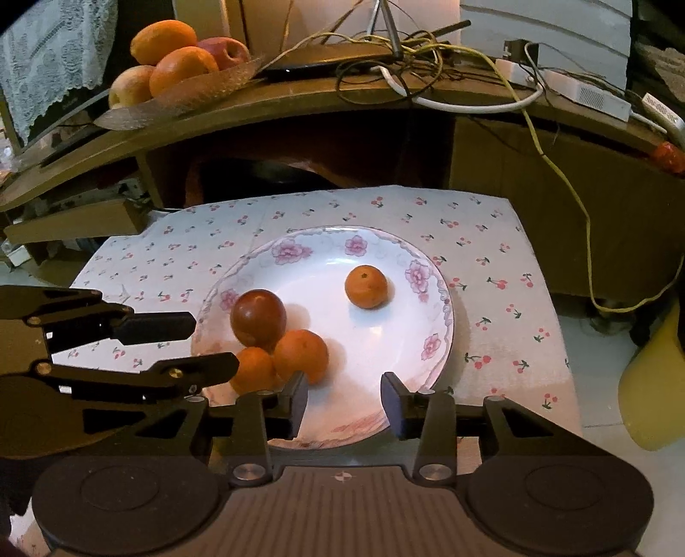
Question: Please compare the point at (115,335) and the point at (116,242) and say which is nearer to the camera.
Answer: The point at (115,335).

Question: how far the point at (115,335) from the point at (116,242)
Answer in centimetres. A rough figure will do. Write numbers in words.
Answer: Thirty-four centimetres.

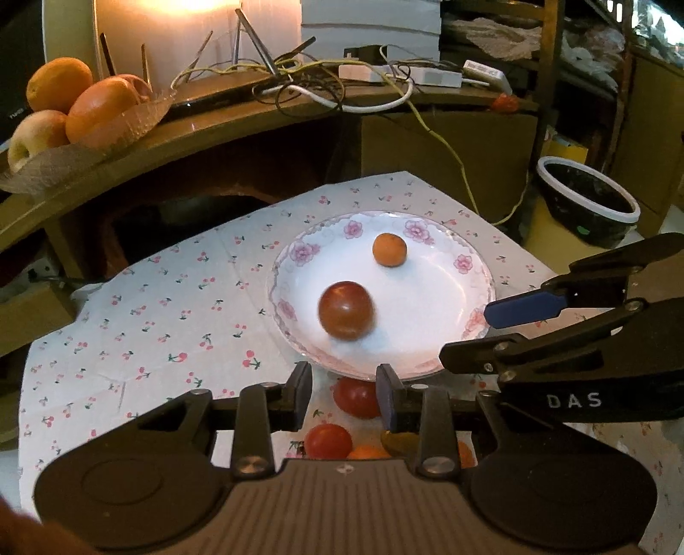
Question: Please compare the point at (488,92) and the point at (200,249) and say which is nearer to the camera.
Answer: The point at (200,249).

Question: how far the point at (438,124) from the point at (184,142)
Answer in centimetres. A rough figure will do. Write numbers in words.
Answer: Thirty-six centimetres.

